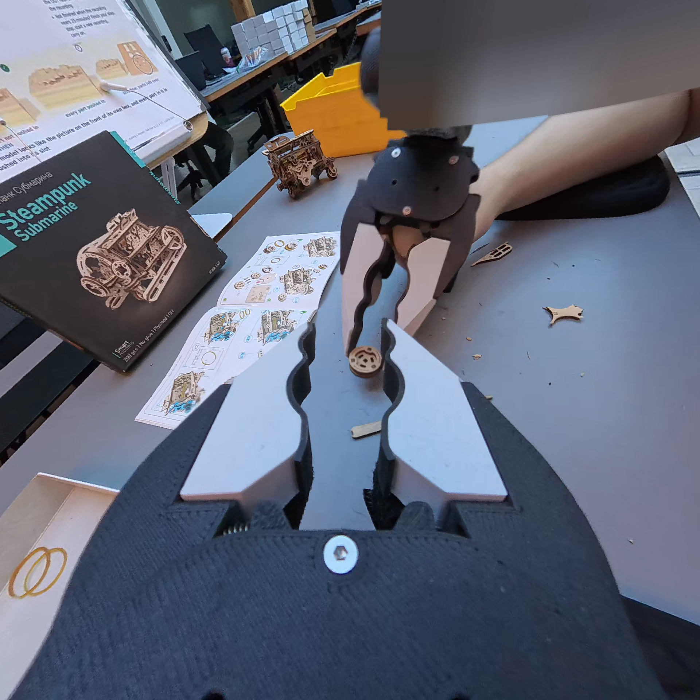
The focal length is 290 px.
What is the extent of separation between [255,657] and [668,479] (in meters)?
0.222

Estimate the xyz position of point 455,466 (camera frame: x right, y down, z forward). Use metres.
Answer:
(0.025, 0.027, 0.069)

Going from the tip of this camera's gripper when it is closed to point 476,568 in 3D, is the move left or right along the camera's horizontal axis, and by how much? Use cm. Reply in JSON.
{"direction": "right", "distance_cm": 2.1}

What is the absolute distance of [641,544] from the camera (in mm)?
146

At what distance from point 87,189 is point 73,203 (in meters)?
0.021

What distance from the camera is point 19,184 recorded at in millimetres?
256

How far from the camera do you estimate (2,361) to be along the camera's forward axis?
865 mm

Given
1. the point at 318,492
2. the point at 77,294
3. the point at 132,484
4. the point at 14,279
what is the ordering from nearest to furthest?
1. the point at 132,484
2. the point at 318,492
3. the point at 14,279
4. the point at 77,294

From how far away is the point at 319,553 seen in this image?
1.98 inches

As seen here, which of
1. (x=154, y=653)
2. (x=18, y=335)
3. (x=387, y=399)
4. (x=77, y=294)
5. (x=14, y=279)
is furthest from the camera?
(x=18, y=335)

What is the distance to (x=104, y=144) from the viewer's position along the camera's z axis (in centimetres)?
30.2

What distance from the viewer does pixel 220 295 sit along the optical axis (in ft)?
1.220

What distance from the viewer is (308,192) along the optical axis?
0.520m

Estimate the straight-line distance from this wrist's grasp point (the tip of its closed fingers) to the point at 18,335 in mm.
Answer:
1285

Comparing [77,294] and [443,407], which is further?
[77,294]

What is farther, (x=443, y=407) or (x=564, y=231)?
(x=564, y=231)

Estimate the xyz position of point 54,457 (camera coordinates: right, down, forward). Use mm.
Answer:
(-280, 102, 278)

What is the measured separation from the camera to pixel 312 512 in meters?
0.192

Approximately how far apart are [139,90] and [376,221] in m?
0.412

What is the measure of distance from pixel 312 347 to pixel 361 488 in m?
0.117

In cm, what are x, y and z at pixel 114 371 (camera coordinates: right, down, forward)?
(-26.9, 2.4, 33.6)

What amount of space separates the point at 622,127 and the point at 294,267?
0.349 meters

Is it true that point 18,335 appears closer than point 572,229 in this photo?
No

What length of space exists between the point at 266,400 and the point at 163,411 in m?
0.248

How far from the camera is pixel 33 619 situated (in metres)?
0.193

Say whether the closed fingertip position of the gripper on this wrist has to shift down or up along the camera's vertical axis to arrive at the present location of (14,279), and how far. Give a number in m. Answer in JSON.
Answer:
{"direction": "up", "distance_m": 0.046}

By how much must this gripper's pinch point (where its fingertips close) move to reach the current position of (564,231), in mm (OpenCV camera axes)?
(218, -106, 145)
